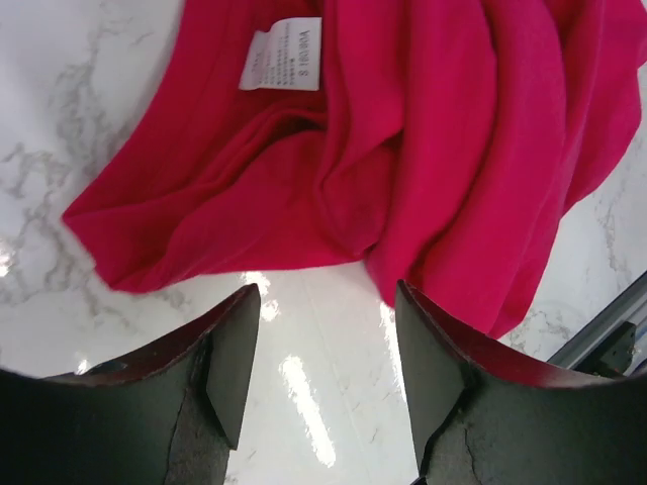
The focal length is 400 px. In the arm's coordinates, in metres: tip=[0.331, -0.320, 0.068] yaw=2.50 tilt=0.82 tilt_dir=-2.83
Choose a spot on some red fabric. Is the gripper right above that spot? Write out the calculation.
Red fabric: at (463, 120)
Spot straight below the gripper: (271, 262)
Gap right in the picture ≈ 0.048 m
Gap up in the picture ≈ 0.062 m
Picture right, in the arm's axes = (cos(yaw), sin(yaw)) = (cos(2.50), sin(2.50)) = (-0.801, 0.598)
Picture up, in the arm's axes = (-sin(yaw), cos(yaw)) = (-0.598, -0.801)
Move = gap right × picture right + gap up × picture up = 0.048 × (-0.801, 0.598) + 0.062 × (-0.598, -0.801) = (-0.076, -0.021) m
Target = tip + move = (0.331, -0.320) + (-0.076, -0.021) = (0.255, -0.341) m
Length of the move = √((-0.076)² + (-0.021)²) = 0.079 m
Lined up (within 0.02 m)? 0.079 ≥ 0.02, so no
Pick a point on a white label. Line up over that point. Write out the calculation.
White label: at (284, 55)
Spot straight below the gripper: (271, 262)
Gap right in the picture ≈ -0.003 m
Gap up in the picture ≈ 0.086 m
Picture right, in the arm's axes = (cos(yaw), sin(yaw)) = (cos(2.50), sin(2.50)) = (-0.801, 0.598)
Picture up, in the arm's axes = (-sin(yaw), cos(yaw)) = (-0.598, -0.801)
Move = gap right × picture right + gap up × picture up = -0.003 × (-0.801, 0.598) + 0.086 × (-0.598, -0.801) = (-0.049, -0.071) m
Target = tip + move = (0.331, -0.320) + (-0.049, -0.071) = (0.282, -0.391) m
Length of the move = √((-0.049)² + (-0.071)²) = 0.086 m
Lined up to begin with (within 0.02 m)? 0.086 ≥ 0.02, so no
